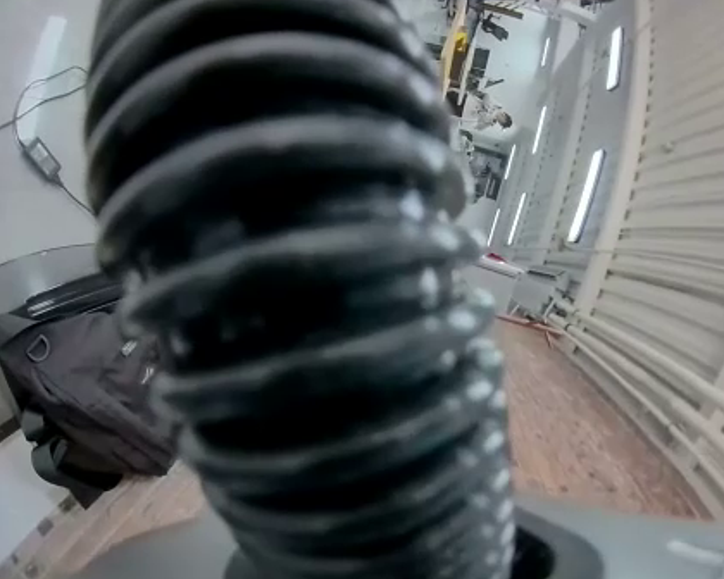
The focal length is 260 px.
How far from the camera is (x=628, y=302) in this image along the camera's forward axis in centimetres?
169.6

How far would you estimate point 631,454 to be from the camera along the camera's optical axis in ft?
2.126

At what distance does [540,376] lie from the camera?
1363 millimetres

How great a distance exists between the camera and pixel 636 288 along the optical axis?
5.339 ft

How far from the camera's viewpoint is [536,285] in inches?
129.93

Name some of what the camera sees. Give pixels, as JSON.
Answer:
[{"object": "ribbed hose", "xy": [295, 254]}]

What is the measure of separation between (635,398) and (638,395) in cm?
7.3

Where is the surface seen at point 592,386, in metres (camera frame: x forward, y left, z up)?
(1.363, -1.684, -0.643)

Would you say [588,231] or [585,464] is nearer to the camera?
[585,464]

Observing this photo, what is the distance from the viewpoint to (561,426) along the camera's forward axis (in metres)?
0.842

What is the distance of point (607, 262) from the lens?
2109mm

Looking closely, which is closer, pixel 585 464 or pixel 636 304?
pixel 585 464

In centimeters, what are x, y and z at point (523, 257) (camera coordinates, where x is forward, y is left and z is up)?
(446.9, -303.0, 72.9)

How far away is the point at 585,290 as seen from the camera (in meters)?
2.252

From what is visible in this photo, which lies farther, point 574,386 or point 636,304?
point 636,304

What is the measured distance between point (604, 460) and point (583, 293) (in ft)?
7.568

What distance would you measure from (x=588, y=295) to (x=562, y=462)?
8.033 ft

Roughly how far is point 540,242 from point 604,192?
1.746 metres
